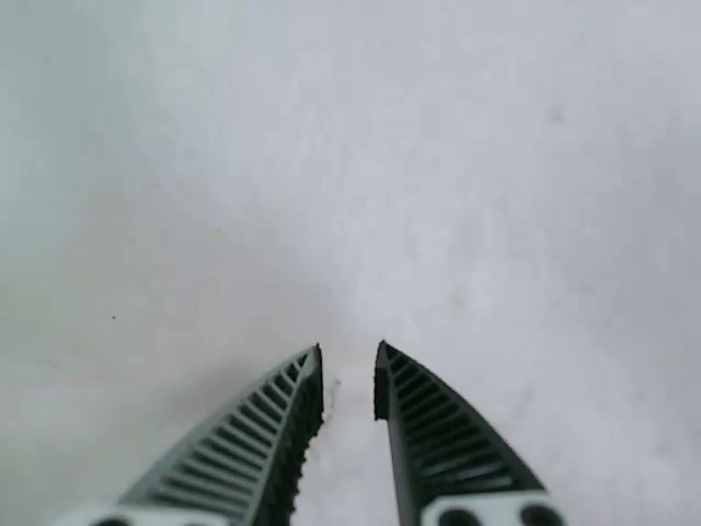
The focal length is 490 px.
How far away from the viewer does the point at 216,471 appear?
85 mm

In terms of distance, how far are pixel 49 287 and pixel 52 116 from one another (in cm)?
5.9

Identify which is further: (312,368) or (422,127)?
(422,127)

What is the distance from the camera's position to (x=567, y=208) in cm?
17.3

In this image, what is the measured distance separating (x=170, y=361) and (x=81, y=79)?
103 millimetres

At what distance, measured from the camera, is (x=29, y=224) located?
163mm

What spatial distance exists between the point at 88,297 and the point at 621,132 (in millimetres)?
190

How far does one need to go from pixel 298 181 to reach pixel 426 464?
0.355 ft

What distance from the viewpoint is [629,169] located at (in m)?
0.175

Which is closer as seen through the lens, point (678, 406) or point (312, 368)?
point (312, 368)

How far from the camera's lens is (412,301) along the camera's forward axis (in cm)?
16.5

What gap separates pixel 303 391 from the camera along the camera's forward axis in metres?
0.111

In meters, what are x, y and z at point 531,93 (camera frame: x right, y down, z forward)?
(0.065, -0.061, 0.178)

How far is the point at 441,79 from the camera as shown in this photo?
0.178 m

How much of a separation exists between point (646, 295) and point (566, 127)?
0.064 m

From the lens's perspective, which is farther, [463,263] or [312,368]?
[463,263]

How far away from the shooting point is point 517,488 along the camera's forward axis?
0.271ft

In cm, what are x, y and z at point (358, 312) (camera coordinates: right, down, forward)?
(0.2, 1.6, 16.4)

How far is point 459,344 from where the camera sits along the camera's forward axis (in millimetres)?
164

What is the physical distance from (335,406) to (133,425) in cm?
6.2

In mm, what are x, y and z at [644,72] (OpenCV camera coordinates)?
(106, -69, 179)
